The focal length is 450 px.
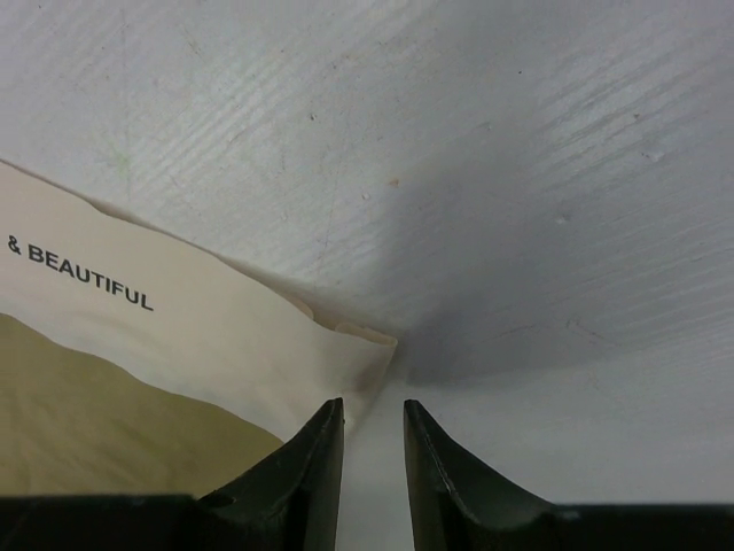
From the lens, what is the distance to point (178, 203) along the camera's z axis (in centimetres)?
14.8

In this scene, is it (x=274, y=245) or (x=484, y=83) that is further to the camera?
(x=274, y=245)

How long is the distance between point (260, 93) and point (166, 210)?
5.7 centimetres

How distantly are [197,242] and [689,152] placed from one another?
14.5 centimetres

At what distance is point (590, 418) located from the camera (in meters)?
0.161

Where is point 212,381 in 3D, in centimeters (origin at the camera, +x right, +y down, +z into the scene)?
(-7.1, 4.3, 19.4)

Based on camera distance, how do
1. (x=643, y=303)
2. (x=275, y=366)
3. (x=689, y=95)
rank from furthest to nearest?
(x=275, y=366), (x=643, y=303), (x=689, y=95)

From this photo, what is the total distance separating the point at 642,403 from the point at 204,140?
0.164 m

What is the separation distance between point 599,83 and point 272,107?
0.263 feet

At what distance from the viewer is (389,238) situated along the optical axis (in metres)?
0.136

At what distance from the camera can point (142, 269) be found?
164 millimetres

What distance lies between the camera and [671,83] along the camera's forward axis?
0.096 m

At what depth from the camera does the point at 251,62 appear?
11.4 cm

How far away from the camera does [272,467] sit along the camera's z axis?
0.090 metres

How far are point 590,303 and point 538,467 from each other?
88 mm

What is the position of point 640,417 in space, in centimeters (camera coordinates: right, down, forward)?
(9.2, 4.7, 15.5)

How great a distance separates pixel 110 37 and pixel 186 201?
0.048 metres

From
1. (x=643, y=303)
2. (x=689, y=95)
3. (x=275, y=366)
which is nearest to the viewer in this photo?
(x=689, y=95)

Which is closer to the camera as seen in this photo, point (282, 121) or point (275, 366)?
point (282, 121)

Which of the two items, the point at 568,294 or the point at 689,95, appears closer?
the point at 689,95

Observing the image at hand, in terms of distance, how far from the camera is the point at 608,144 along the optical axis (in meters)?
0.106

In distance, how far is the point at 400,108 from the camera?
0.112 metres

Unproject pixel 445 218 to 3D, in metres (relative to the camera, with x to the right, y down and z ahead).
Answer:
(0.020, -0.018, 0.128)
